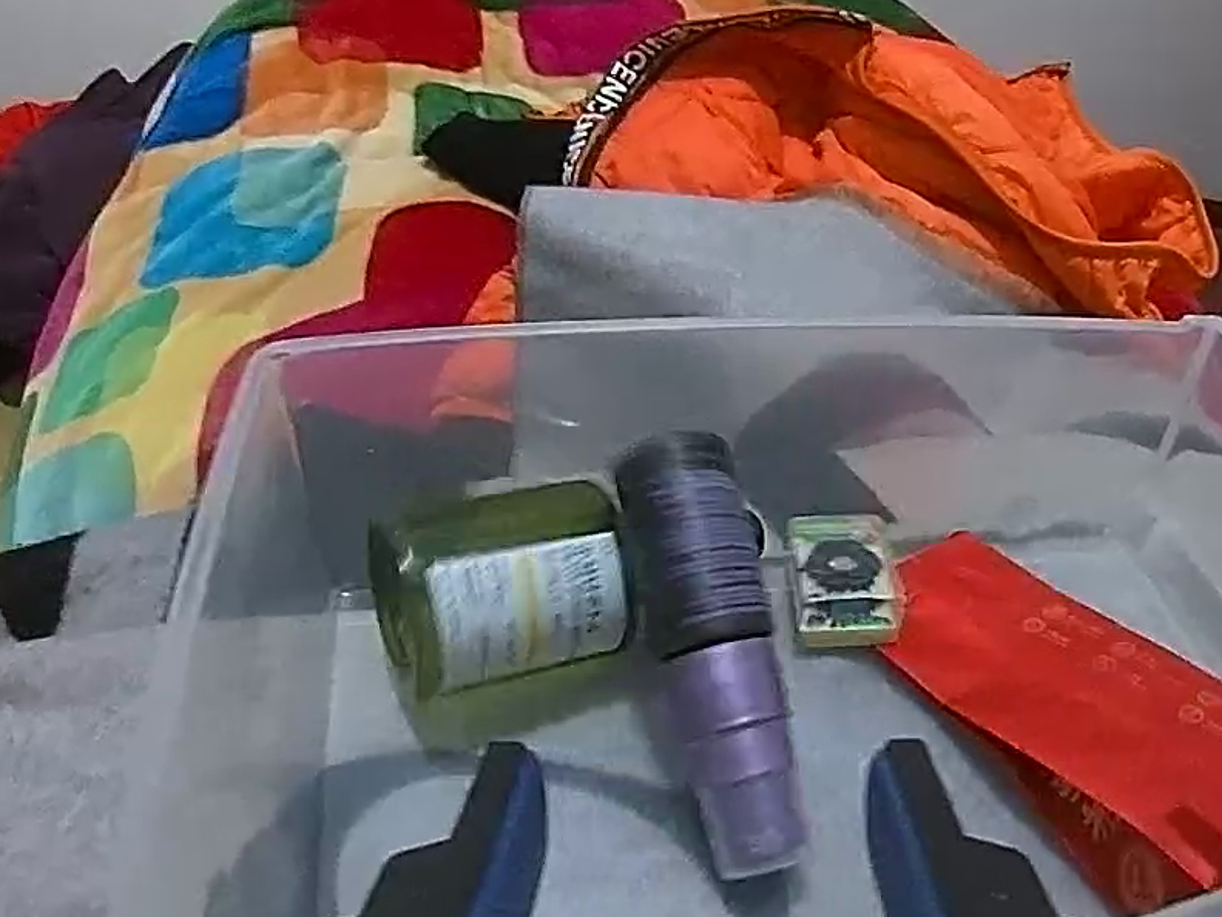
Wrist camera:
What would you say the width of the green jar is (centimetres)? Round it. Answer in a sentence.
I'd estimate 5 cm.
In this picture, how far from the camera is the red packet (centimetres)? Round it. Answer in a sentence.
I'd say 19 cm.
How far off is the green jar from whoever took this picture (centimetres)? Round it. Tell me briefly.
Maybe 19 cm.
